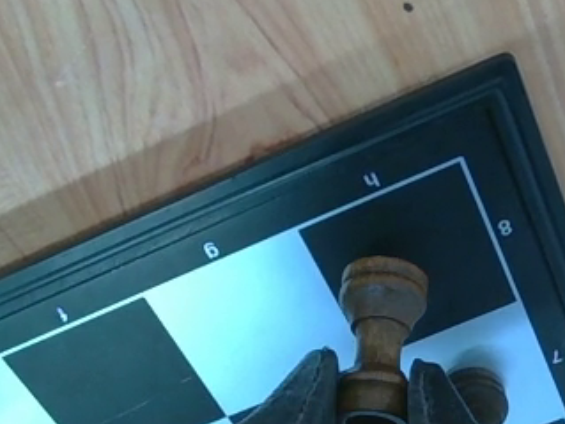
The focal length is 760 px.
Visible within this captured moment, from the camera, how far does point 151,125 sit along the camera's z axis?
0.170 metres

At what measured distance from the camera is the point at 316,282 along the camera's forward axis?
6.29 inches

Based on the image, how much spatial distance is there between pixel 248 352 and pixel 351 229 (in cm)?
3.7

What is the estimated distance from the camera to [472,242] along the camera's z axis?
0.503 ft

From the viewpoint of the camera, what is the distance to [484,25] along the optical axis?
6.13 inches

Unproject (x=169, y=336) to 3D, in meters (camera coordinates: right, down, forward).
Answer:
(-0.024, 0.027, 0.167)

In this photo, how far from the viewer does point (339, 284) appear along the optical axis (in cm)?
15.9

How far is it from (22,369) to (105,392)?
0.018m

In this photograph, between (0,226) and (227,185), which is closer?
(227,185)

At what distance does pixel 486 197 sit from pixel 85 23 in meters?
0.087

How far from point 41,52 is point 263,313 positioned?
2.72 inches

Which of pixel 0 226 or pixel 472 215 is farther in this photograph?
pixel 0 226

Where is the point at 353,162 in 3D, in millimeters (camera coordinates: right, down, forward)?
(14, -9, 149)

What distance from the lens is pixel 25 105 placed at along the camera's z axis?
0.560ft

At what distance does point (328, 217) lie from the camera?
0.154 m

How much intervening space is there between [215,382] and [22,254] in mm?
54

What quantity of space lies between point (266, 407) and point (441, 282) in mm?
60

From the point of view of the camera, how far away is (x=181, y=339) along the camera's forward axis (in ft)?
0.550

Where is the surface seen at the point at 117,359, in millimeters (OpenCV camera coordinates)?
(-35, 32, 171)

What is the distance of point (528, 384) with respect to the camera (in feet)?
0.547
